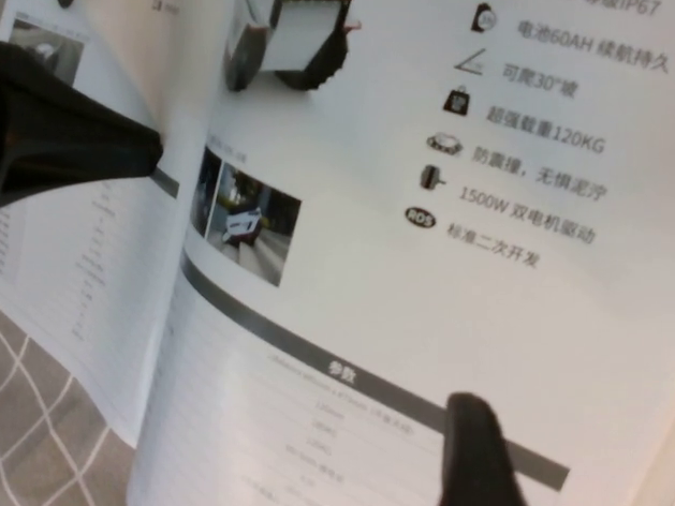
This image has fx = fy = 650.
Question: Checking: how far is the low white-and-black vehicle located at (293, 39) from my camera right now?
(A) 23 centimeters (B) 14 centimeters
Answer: A

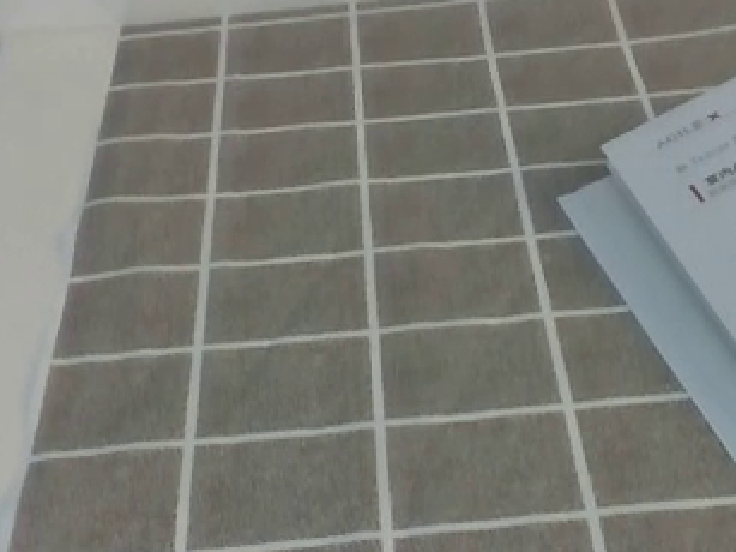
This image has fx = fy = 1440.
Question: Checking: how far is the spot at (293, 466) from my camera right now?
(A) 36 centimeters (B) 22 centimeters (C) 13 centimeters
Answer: A

